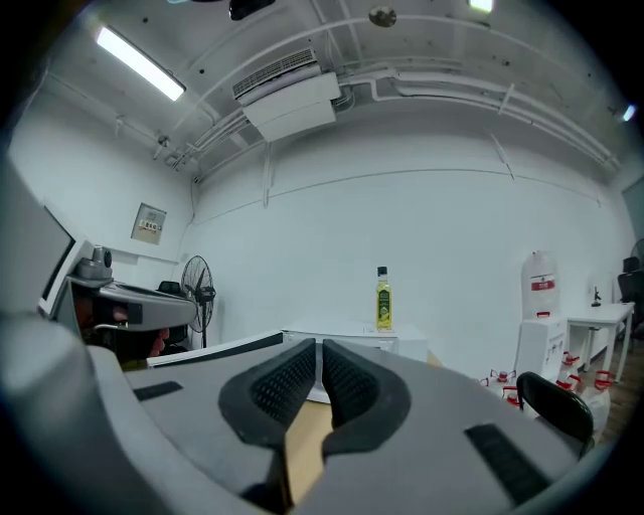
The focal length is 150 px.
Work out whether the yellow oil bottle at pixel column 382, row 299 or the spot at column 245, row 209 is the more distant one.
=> I think the spot at column 245, row 209.
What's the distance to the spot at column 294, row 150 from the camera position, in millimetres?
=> The depth is 1579 millimetres.
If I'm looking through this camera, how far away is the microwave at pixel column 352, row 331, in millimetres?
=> The camera is 437 millimetres from the microwave at pixel column 352, row 331.
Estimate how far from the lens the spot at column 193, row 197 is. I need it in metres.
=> It's about 2.019 metres away.
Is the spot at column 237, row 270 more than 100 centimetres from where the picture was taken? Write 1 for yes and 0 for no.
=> 1
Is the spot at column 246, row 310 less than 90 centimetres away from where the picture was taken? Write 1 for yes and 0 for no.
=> 0
